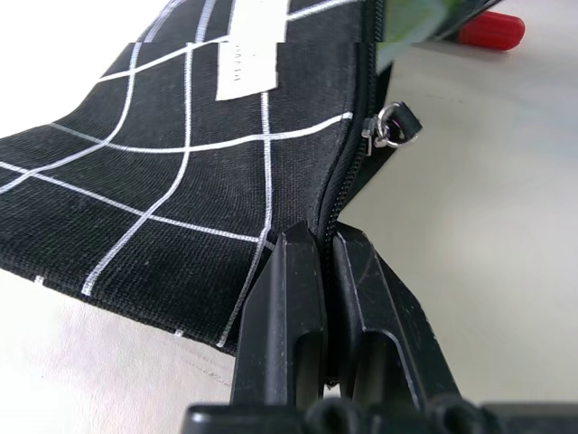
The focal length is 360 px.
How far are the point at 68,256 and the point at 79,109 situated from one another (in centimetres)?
9.8

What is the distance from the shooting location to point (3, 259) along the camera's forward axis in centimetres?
9.5

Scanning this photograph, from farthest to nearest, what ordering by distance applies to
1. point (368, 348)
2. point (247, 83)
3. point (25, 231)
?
point (247, 83) → point (25, 231) → point (368, 348)

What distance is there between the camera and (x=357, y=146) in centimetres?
9.0

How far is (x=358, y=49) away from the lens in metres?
0.108

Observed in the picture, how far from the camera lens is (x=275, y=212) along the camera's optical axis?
0.111 meters

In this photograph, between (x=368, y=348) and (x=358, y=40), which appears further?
(x=358, y=40)

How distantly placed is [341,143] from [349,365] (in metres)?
0.056

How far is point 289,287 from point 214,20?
0.130 metres

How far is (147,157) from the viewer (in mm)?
143

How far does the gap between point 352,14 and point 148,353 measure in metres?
0.123

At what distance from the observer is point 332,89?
113 mm

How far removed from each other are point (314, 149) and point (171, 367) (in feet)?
0.258

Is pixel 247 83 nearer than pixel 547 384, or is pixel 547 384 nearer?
pixel 547 384

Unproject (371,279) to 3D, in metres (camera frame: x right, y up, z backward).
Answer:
(0.016, -0.012, -0.067)

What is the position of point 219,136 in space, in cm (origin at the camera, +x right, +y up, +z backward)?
(-2.7, 3.1, -13.6)

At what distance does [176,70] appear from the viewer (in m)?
0.152

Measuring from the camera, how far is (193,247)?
0.106m

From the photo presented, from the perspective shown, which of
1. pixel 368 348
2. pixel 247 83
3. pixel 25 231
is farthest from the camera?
pixel 247 83

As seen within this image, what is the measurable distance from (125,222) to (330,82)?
0.260ft

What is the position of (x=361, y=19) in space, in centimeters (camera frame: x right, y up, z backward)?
(2.3, 6.1, -10.9)

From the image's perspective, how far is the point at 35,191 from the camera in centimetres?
11.1
